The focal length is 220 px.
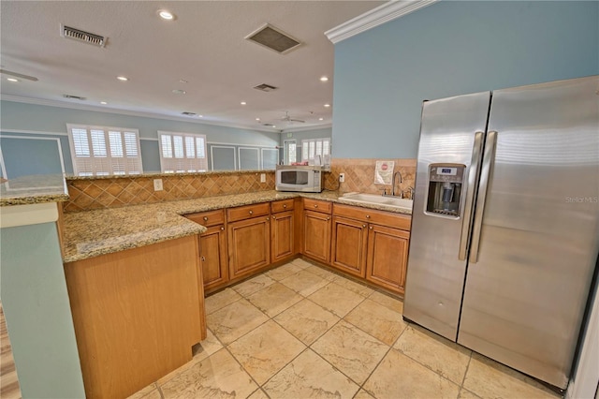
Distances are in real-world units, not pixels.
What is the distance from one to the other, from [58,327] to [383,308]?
2165 millimetres

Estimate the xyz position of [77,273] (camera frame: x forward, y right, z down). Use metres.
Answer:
(1.05, -1.04, 0.34)

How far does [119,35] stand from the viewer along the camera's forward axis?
8.51ft

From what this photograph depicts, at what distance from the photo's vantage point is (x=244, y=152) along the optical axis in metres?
10.0

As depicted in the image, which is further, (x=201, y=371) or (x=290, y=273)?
(x=290, y=273)

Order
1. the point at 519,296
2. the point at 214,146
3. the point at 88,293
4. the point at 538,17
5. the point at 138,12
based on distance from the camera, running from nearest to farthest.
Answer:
the point at 88,293
the point at 519,296
the point at 538,17
the point at 138,12
the point at 214,146

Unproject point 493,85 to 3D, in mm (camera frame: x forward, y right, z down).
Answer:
(1845, 1596, -934)

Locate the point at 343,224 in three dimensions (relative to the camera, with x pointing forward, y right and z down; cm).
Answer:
(246, 48, 27)

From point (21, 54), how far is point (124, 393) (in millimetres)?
4492

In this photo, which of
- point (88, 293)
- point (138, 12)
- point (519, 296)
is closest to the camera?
point (88, 293)

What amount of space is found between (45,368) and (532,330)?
251cm

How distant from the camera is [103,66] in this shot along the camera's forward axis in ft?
11.5

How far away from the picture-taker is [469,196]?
4.69 feet

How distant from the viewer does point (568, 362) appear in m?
1.25

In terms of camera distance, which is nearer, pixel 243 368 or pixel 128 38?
pixel 243 368

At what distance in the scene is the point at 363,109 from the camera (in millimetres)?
2680

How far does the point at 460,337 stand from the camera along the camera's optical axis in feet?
5.21

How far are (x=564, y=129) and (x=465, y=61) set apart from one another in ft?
3.86

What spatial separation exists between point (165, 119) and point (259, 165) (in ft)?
13.8

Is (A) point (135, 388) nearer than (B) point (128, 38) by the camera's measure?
Yes

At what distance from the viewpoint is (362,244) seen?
2.31 metres

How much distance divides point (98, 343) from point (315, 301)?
1.57 metres

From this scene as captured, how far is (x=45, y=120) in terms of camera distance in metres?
5.62
